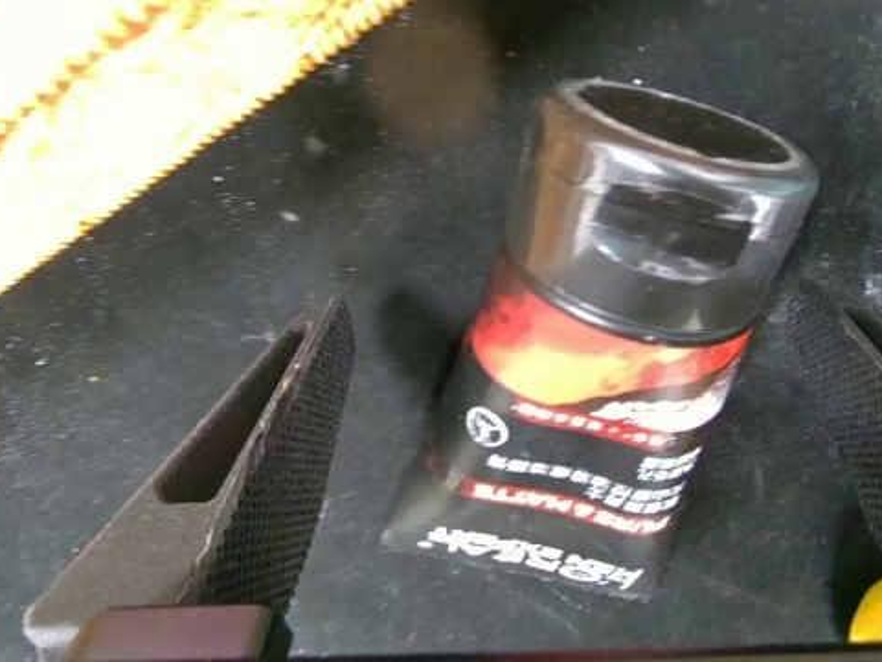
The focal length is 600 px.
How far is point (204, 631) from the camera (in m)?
0.060
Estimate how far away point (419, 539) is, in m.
0.152
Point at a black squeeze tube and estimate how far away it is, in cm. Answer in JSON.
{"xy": [667, 192], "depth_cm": 8.3}
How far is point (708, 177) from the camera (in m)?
0.082
